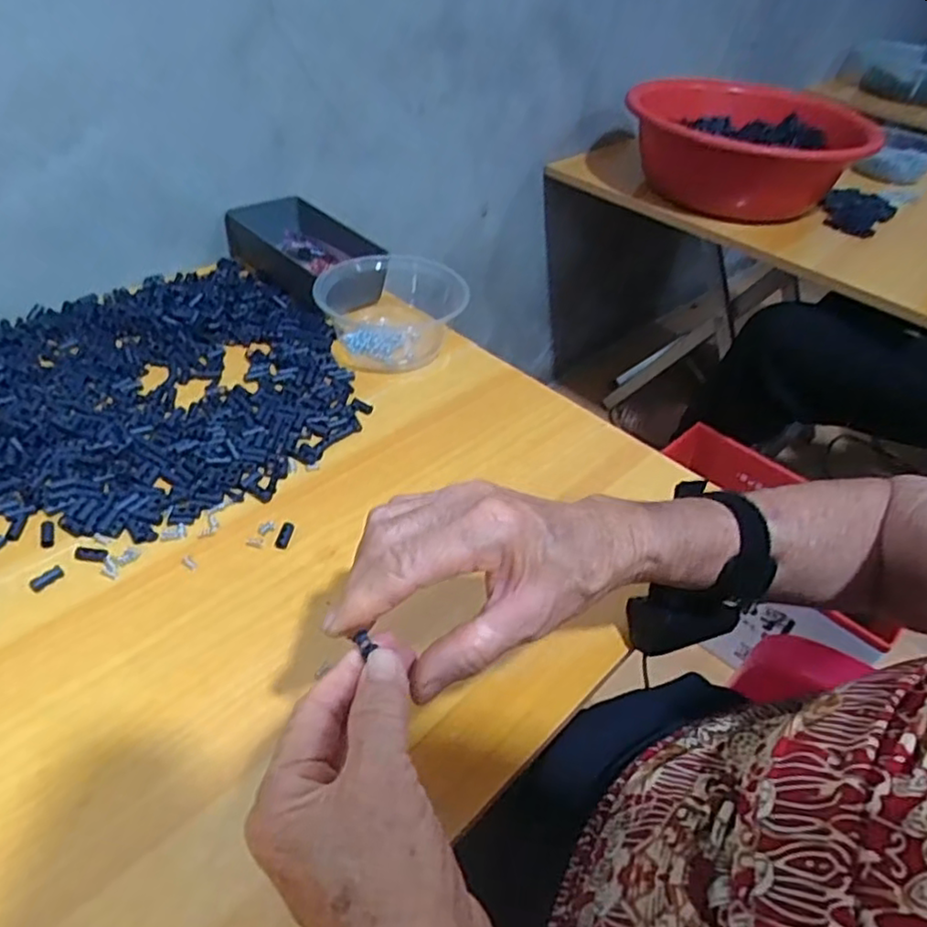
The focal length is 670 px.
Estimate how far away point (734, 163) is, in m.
0.936
